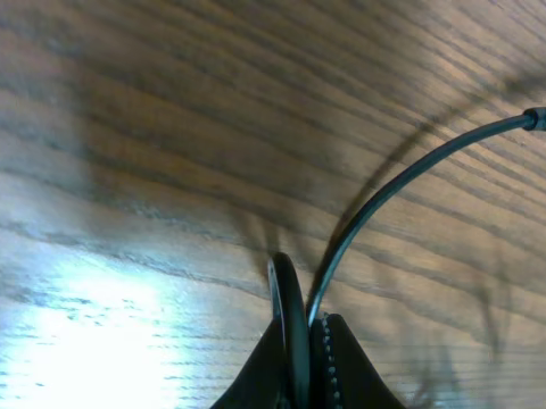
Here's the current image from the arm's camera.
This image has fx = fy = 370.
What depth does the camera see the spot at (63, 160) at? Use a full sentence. In this image, the depth of the spot at (63, 160) is roughly 0.101 metres.
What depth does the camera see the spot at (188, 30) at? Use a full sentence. In this image, the depth of the spot at (188, 30) is roughly 0.101 metres.
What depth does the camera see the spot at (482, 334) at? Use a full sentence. In this image, the depth of the spot at (482, 334) is roughly 0.179 metres.
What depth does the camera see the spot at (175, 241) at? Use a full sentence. In this image, the depth of the spot at (175, 241) is roughly 0.116 metres.
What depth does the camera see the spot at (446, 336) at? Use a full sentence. In this image, the depth of the spot at (446, 336) is roughly 0.170 metres.
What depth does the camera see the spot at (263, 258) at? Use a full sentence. In this image, the depth of the spot at (263, 258) is roughly 0.127 metres.
